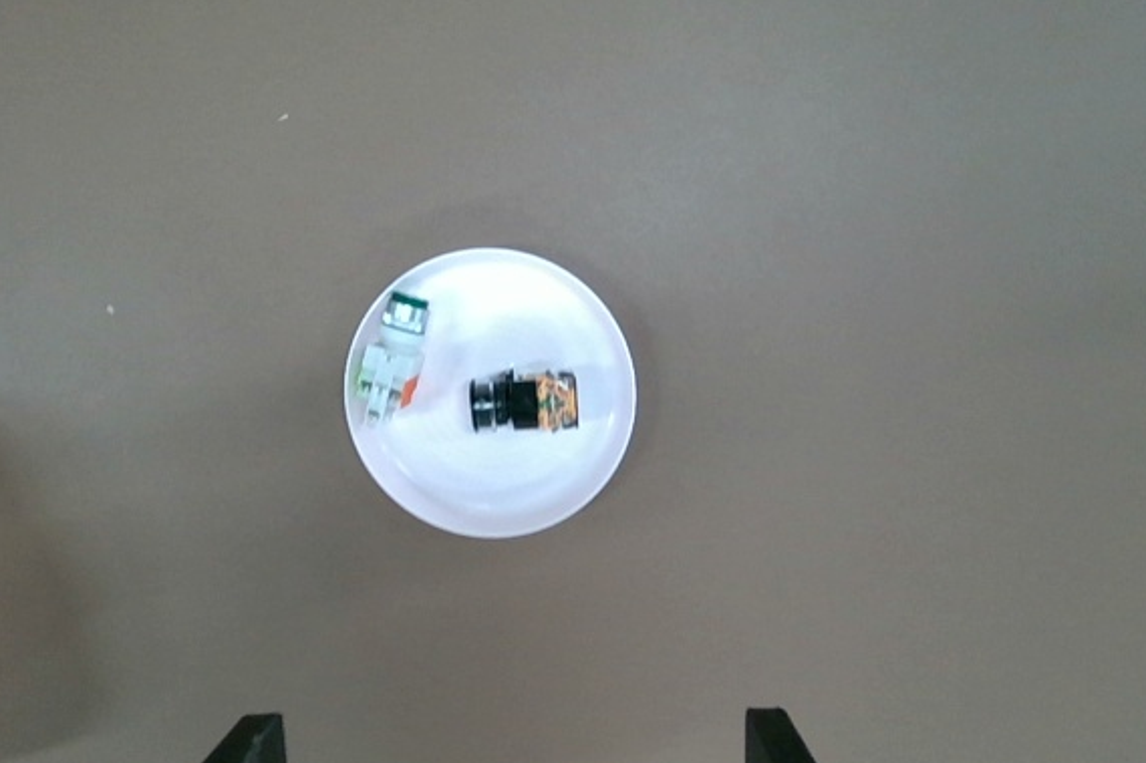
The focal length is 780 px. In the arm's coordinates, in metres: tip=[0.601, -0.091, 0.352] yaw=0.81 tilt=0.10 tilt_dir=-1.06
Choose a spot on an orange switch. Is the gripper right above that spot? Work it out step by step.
Orange switch: pixel (522, 401)
Spot straight below the gripper: (558, 428)
Offset right in the picture ≈ -0.021 m
Offset up in the picture ≈ 0.017 m
Picture right, in the arm's axes = (cos(yaw), sin(yaw)) = (cos(0.81), sin(0.81)) = (0.689, 0.724)
Picture up, in the arm's axes = (-sin(yaw), cos(yaw)) = (-0.724, 0.689)
Move = offset right · picture right + offset up · picture up = -0.021 · (0.689, 0.724) + 0.017 · (-0.724, 0.689) = (-0.027, -0.003) m
Goal = tip + move = (0.601, -0.091) + (-0.027, -0.003) = (0.574, -0.094) m
Length of the move = √((-0.027)² + (-0.003)²) = 0.027 m
Lined up (within 0.02 m)? 0.027 ≥ 0.02, so no
